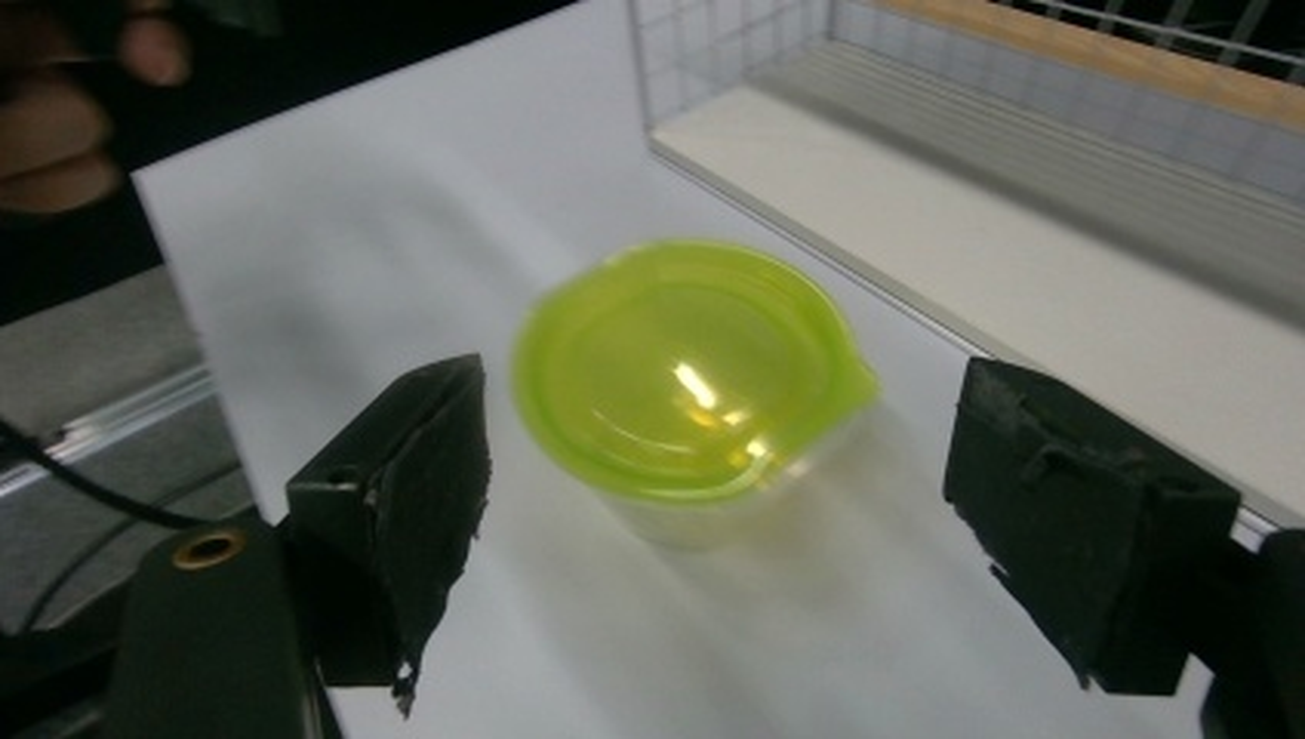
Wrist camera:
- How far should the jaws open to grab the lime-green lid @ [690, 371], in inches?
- 3.9 in
